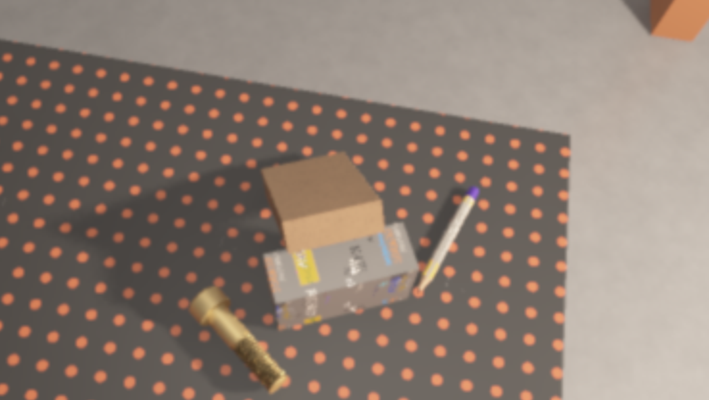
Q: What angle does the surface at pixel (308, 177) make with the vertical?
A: Approximately 52 degrees.
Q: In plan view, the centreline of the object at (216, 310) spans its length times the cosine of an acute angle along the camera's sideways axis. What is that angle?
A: Approximately 47 degrees.
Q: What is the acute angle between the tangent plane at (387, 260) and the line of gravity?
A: Approximately 90 degrees.
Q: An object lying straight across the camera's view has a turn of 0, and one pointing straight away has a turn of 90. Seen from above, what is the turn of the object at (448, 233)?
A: Approximately 61 degrees.
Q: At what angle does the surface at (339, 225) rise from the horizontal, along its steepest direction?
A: Approximately 52 degrees.
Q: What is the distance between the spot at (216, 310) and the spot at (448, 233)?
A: Approximately 21.5 centimeters.
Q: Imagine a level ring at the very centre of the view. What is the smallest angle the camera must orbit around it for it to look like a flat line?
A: Approximately 61 degrees.
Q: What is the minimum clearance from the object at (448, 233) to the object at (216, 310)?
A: Approximately 13.3 centimeters.
